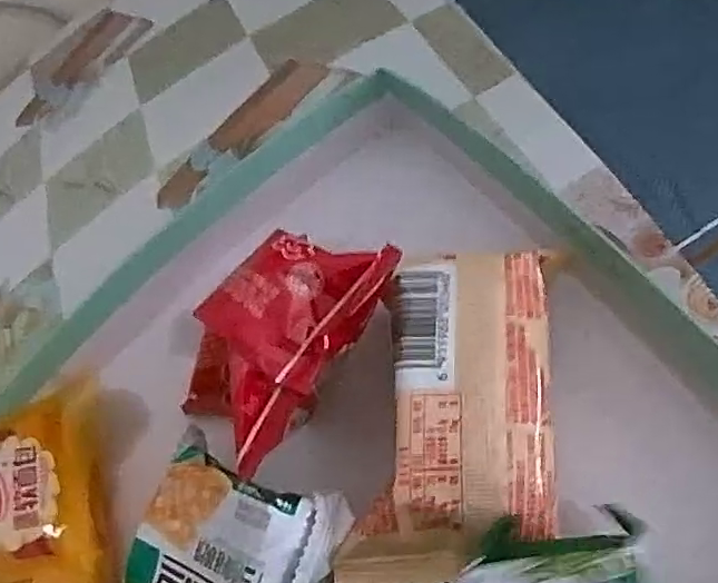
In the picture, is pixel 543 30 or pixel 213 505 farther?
pixel 543 30

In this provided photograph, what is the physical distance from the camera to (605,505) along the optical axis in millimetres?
177

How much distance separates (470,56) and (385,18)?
0.181 feet

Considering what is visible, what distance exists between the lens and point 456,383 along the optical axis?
17.2 centimetres

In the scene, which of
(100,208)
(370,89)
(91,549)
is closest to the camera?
(91,549)

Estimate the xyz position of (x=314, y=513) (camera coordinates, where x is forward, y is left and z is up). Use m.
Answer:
(0.173, 0.013, -0.057)

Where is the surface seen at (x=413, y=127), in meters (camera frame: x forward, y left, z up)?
(0.262, -0.019, 0.064)

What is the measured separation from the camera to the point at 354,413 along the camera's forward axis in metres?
0.218

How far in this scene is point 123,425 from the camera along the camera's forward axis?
0.822 feet

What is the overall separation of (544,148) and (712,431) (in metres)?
0.123

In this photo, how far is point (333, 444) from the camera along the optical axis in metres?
0.216

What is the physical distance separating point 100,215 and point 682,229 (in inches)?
10.05

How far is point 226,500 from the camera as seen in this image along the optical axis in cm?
18.3

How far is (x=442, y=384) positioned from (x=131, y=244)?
0.181m

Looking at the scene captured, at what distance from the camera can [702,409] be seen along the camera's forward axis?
0.180 m

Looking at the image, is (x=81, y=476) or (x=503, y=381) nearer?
(x=503, y=381)

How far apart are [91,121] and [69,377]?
0.167 m

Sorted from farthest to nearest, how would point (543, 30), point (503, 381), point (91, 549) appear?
point (543, 30) > point (91, 549) > point (503, 381)

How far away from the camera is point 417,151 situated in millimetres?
261

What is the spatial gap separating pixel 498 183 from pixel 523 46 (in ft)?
0.296

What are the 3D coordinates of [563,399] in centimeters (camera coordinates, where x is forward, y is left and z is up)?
(19.6, -6.1, -3.2)

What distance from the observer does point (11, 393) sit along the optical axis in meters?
0.249

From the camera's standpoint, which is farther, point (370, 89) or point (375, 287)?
point (370, 89)
